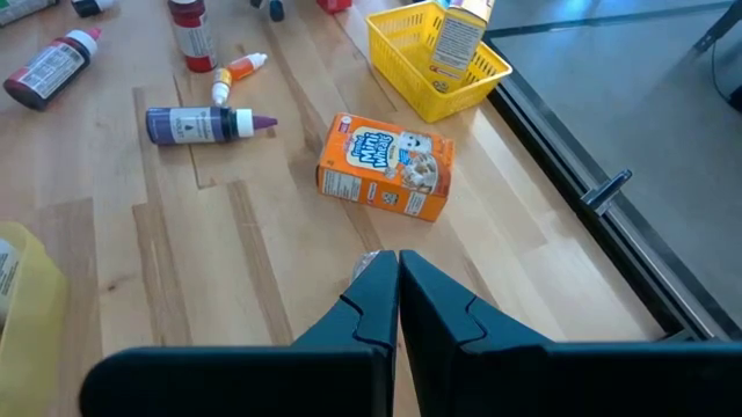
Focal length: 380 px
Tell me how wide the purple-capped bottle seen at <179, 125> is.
34 mm
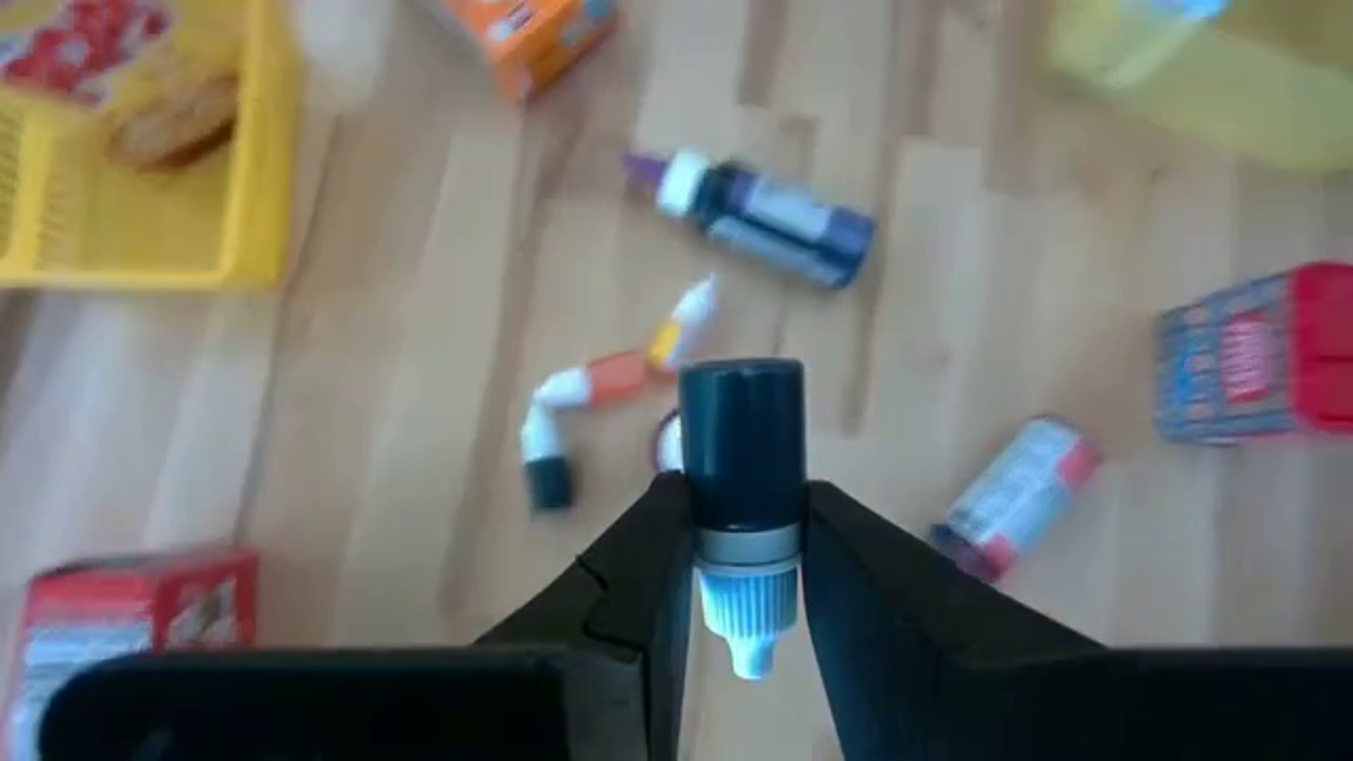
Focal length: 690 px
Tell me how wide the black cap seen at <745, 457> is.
17 mm
